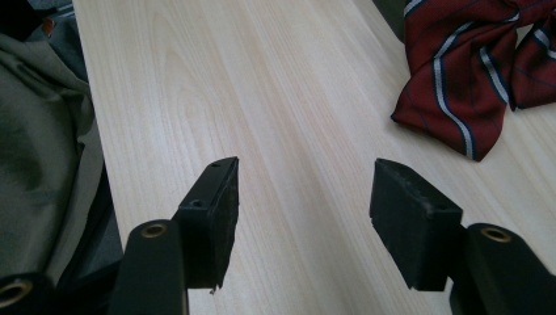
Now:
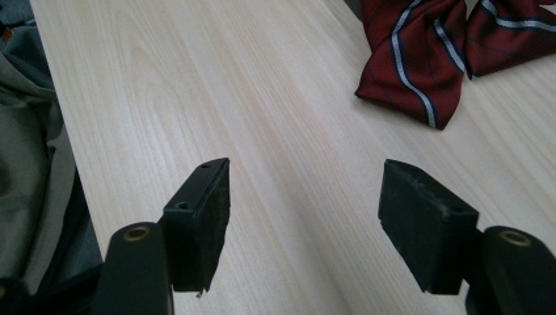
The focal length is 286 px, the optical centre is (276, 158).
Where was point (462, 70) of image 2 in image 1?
[505, 101]
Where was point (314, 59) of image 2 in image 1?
[349, 77]
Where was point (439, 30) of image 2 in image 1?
[485, 58]
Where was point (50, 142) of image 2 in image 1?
[80, 138]
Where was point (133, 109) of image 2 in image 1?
[164, 114]
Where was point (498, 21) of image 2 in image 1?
[550, 53]
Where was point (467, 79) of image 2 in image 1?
[510, 110]
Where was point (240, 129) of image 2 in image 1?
[270, 143]
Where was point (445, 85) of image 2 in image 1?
[486, 116]
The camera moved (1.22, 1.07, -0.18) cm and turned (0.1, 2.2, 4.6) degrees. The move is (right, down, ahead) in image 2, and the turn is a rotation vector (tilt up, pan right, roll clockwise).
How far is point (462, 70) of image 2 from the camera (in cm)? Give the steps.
Match in image 1: (505, 101)
Lens distortion: small
Without the rotation = (505, 101) rotated by (-0.1, -2.2, -4.6) degrees = (482, 86)
Disparity in x = 482 - 462 = 20 px
Pixels from centre = 482 - 276 = 206 px
Depth = (focal length * move right - pixels from centre * move ahead) / disparity = (286 * 1.22 - 206 * (-0.18)) / 20 = (348.92 - (-37.08)) / 20 = 386 / 20 = 19.3 cm
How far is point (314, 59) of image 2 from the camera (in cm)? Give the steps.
Match in image 1: (349, 77)
Lens distortion: small
Without the rotation = (349, 77) rotated by (-0.1, -2.2, -4.6) degrees = (331, 73)
Disparity in x = 331 - 314 = 17 px
Pixels from centre = 331 - 276 = 55 px
Depth = (focal length * move right - pixels from centre * move ahead) / disparity = (286 * 1.22 - 55 * (-0.18)) / 17 = (348.92 - (-9.9)) / 17 = 358.82 / 17 = 21.1 cm
